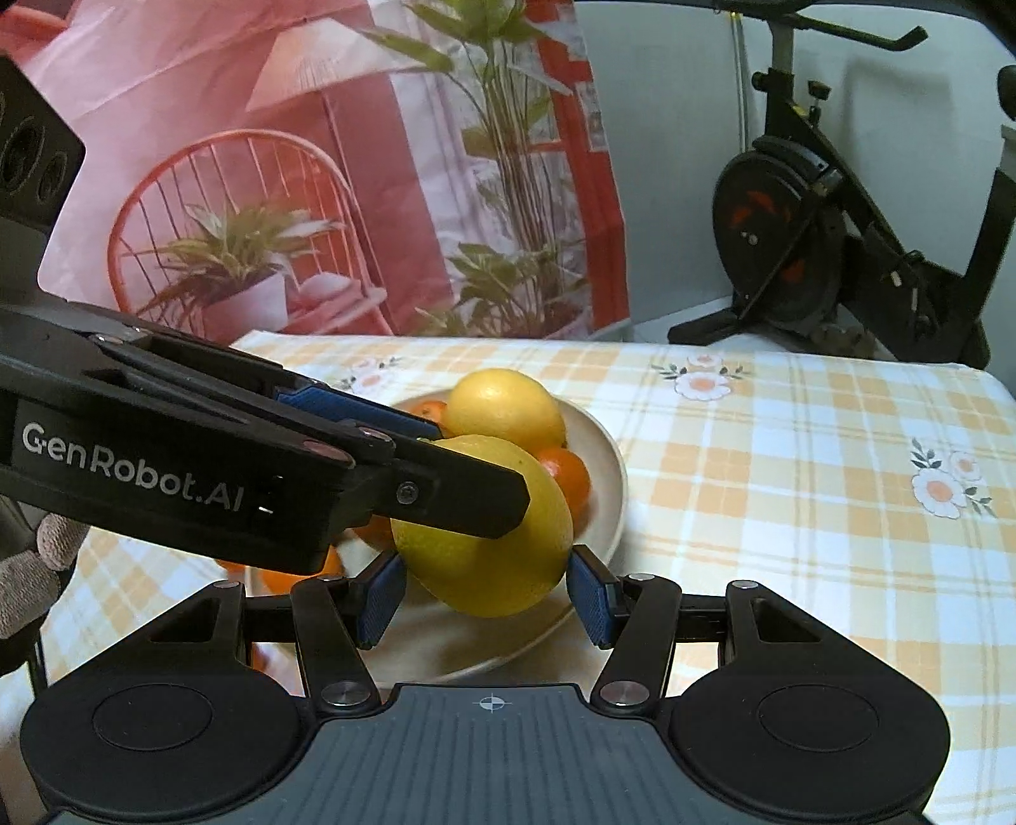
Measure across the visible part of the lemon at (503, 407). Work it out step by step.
Actual size: about 5.9 cm
Edges: (449, 395), (563, 421)
Size in the image = sqrt((563 - 449)^2 + (421 - 395)^2) = 117 px
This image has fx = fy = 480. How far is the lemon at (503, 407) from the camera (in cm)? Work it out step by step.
Distance = focal length * actual size / size in the image = 480 * 5.9 / 117 = 24.2 cm
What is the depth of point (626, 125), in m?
1.01
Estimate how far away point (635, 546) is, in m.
0.21
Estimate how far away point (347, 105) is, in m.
0.56
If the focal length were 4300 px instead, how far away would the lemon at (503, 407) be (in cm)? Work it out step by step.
Distance = focal length * actual size / size in the image = 4300 * 5.9 / 117 = 216.8 cm
